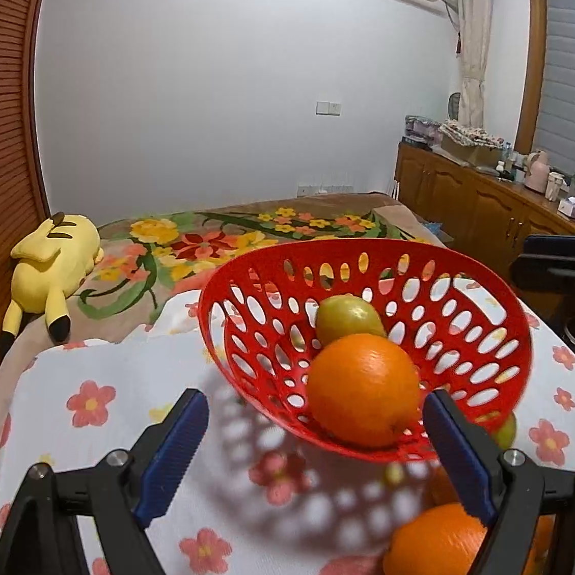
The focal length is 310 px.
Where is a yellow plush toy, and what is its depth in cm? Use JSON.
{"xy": [55, 255], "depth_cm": 61.2}
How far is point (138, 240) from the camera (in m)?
1.006
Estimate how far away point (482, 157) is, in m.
1.460
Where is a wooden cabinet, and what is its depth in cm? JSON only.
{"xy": [473, 210], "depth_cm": 155.5}
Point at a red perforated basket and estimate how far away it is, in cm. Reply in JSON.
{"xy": [346, 245], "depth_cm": 31.2}
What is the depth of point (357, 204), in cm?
139.6
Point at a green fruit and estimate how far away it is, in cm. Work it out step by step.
Location: (348, 317)
Opposite edges: (315, 323), (378, 313)
Apparent span = sqrt((378 - 315)^2 + (323 - 313)^2) = 64 px
Physical span: about 5.6 cm
Depth = focal length * physical span / apparent span = 310 * 5.6 / 64 = 27.1 cm
